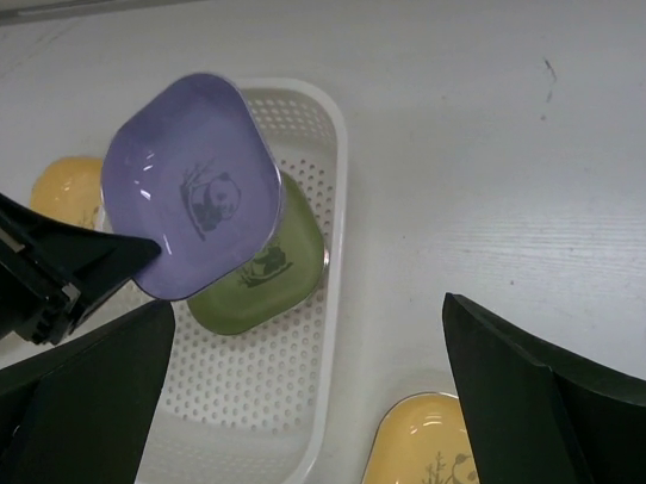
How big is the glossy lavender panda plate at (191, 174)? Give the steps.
Real size ≈ 14.0 cm
Edges: (147, 105), (230, 271)
Apparent size = sqrt((230 - 147)^2 + (271 - 105)^2) = 186 px
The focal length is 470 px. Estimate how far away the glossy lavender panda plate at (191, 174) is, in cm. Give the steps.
Distance from the camera = focal length * real size / apparent size = 470 * 14.0 / 186 = 35.4 cm
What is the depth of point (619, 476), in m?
0.06
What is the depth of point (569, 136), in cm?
41.1
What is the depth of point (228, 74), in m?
0.54
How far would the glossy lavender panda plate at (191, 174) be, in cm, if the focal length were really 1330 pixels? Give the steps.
Distance from the camera = focal length * real size / apparent size = 1330 * 14.0 / 186 = 100.1 cm
